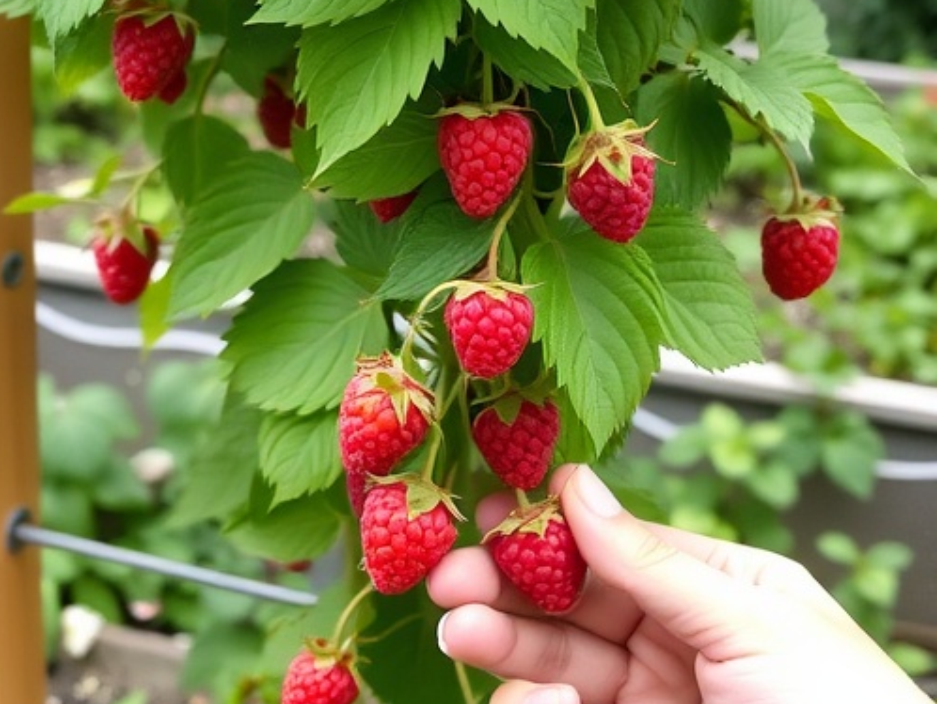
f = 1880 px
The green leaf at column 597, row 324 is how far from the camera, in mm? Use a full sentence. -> In this image, the depth of the green leaf at column 597, row 324 is roughly 483 mm.
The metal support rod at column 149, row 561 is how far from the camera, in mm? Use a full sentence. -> In this image, the depth of the metal support rod at column 149, row 561 is roughly 732 mm.
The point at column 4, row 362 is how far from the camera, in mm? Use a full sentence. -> In this image, the depth of the point at column 4, row 362 is roughly 689 mm.
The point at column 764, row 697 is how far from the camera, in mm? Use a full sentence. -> In this image, the depth of the point at column 764, row 697 is roughly 545 mm.
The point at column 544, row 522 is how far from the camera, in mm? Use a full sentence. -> In this image, the depth of the point at column 544, row 522 is roughly 514 mm.
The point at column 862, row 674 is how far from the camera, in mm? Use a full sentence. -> In this image, the depth of the point at column 862, row 674 is roughly 549 mm.
